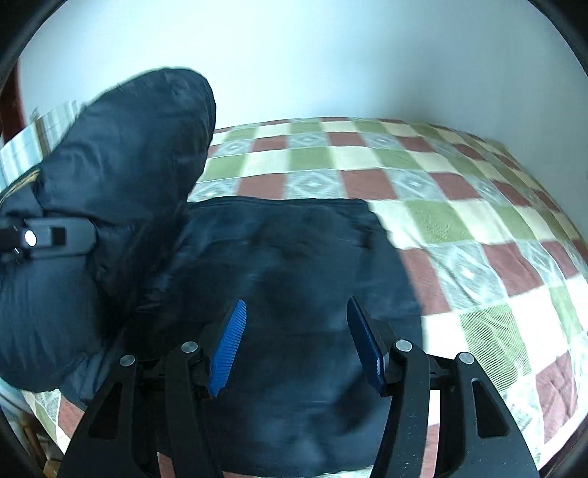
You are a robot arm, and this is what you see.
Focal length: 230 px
Give me the range from the camera to the jacket at (294, 250). (in inches) Round it. Number only. Answer: 10
Quick check: how far is the jacket at (294, 250) from the pale wall at (331, 55)? (in inches) Round it. Number only. Answer: 28
Give the 3D distance separating the quilt at (478, 221) and the point at (355, 74). (in inches) Round it. Number only. Answer: 25
closer one? the point at (153, 312) / the pale wall at (331, 55) Answer: point at (153, 312)
Camera distance of the quilt at (478, 221)? (in inches) Round it. Number only. Answer: 12
Say the depth of the point at (375, 166). (in inches) Round it. Number only. Answer: 17
